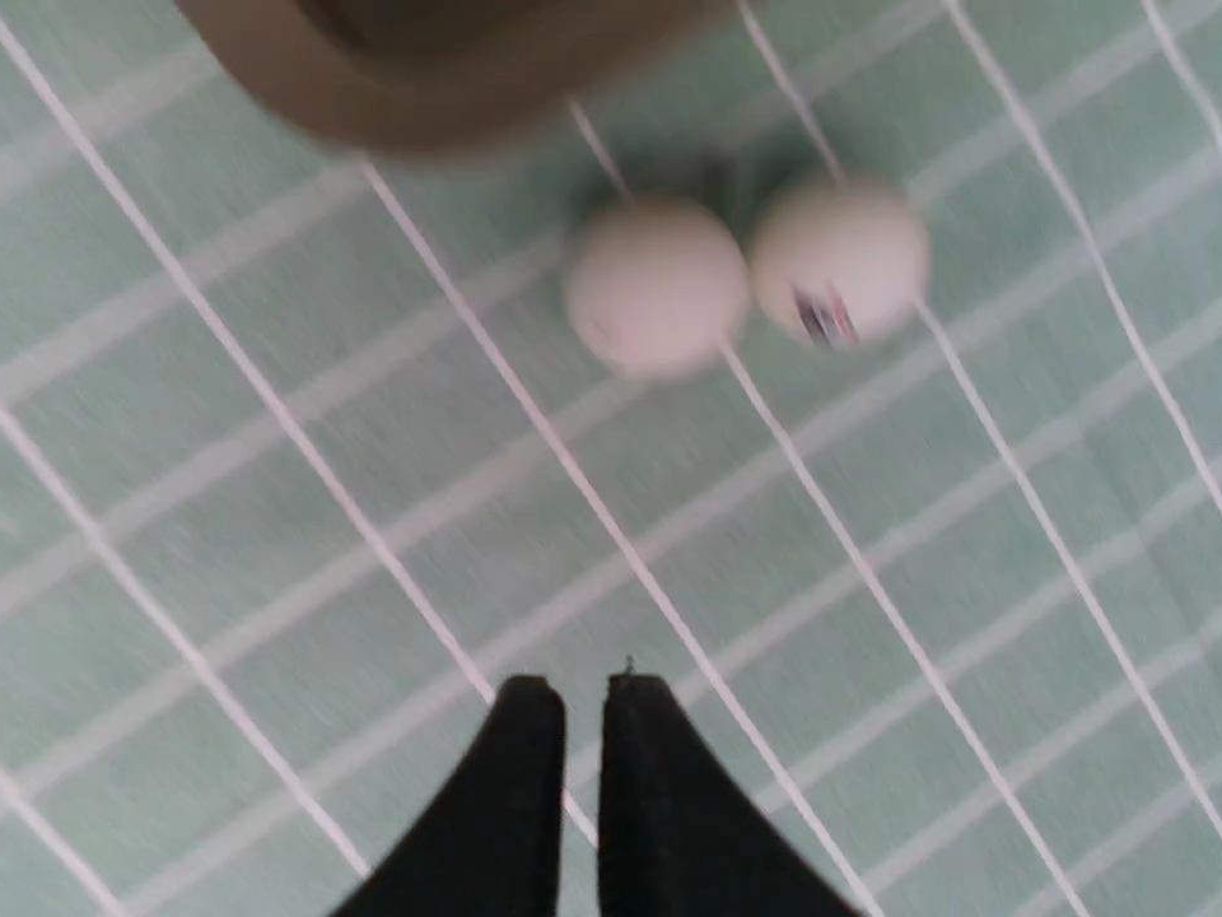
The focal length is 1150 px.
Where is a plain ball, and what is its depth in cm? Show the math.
Position in the image: (654, 291)
Endpoints: (565, 289), (749, 289)
Apparent span = 749 - 565 = 184 px
True span: about 4.3 cm
Depth = focal length * true span / apparent span = 1150 * 4.3 / 184 = 26.9 cm
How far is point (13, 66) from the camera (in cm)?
25.5
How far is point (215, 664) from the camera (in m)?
0.27
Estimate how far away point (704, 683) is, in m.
0.29
